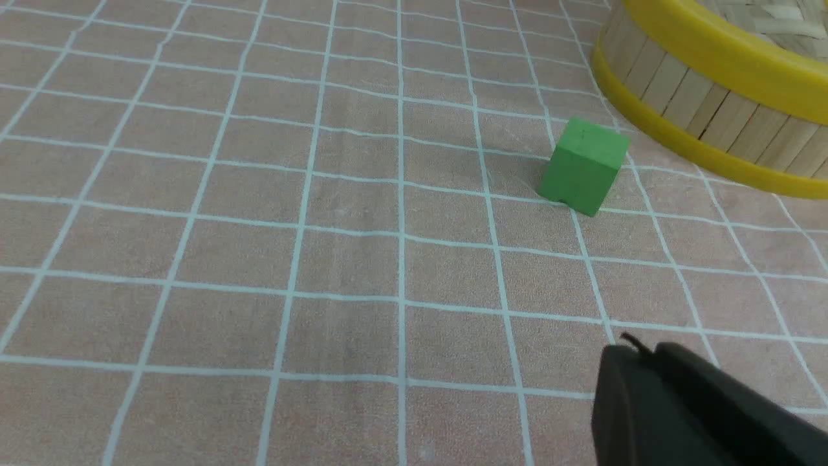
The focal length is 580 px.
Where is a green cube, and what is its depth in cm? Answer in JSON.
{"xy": [584, 167], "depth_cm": 30.7}
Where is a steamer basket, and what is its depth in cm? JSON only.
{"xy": [706, 116], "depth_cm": 36.2}
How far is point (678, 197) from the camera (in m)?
0.351
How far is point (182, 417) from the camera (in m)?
0.204
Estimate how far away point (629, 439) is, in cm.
9.5
